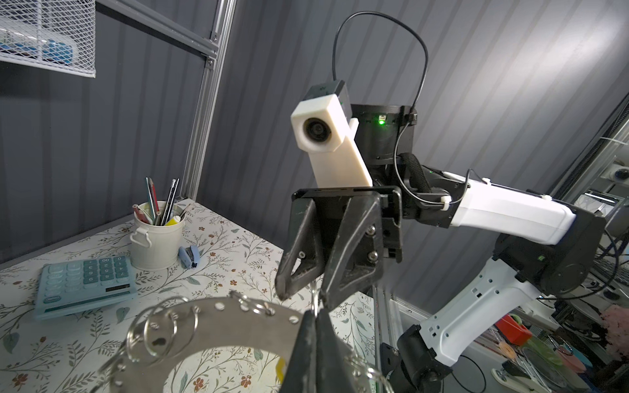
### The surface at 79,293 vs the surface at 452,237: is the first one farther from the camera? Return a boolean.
False

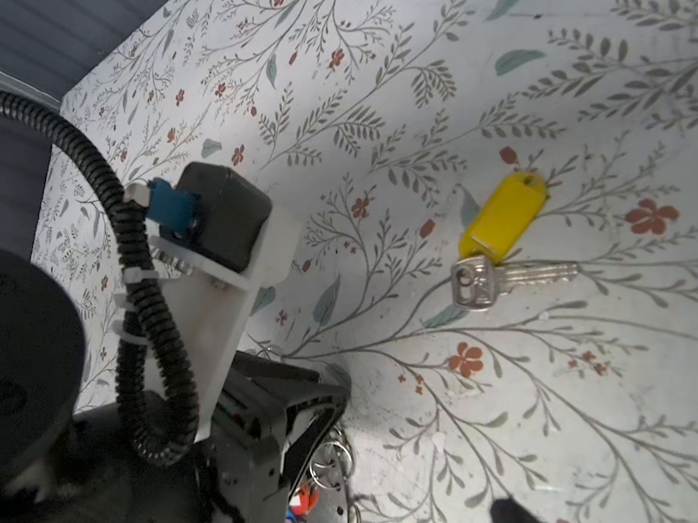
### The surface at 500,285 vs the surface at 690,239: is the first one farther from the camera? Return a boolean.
True

